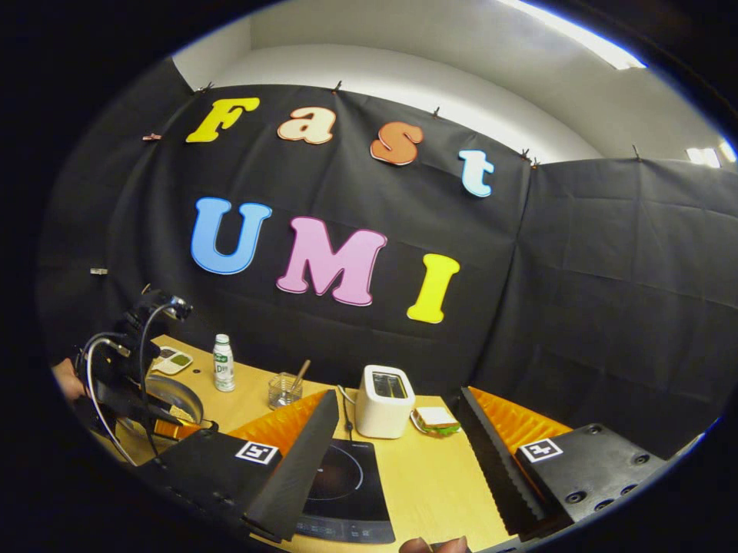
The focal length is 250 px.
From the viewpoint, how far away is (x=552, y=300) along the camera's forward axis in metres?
0.810

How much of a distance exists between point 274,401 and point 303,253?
0.608 metres

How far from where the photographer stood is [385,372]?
66.7 centimetres

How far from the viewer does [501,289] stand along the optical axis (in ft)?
3.428

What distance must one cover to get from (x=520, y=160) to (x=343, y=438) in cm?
161.6

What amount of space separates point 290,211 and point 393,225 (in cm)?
42.3

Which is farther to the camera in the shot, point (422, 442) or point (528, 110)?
point (528, 110)

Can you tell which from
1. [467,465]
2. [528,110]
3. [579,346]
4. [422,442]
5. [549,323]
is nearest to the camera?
[467,465]

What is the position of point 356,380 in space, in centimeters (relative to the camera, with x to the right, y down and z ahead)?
(-6.4, 49.9, 96.8)

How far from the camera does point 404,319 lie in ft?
3.252

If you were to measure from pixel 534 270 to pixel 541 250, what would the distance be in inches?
4.60

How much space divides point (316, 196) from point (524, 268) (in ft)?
3.265

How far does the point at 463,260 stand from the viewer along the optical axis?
40.21 inches

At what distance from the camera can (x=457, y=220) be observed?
1.010 m

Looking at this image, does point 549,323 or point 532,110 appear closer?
point 549,323

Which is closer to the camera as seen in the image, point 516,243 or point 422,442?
point 422,442

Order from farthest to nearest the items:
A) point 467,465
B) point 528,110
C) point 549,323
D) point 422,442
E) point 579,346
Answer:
point 528,110 > point 549,323 > point 579,346 > point 422,442 > point 467,465

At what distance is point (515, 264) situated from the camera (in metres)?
1.041

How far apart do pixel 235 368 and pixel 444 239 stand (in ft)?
3.334

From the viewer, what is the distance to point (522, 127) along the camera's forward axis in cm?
129.1

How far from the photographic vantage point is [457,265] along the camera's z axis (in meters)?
1.010

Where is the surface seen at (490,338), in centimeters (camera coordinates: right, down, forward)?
(56.4, 33.2, 103.3)

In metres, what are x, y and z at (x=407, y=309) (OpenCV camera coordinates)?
(0.154, 0.155, 0.991)
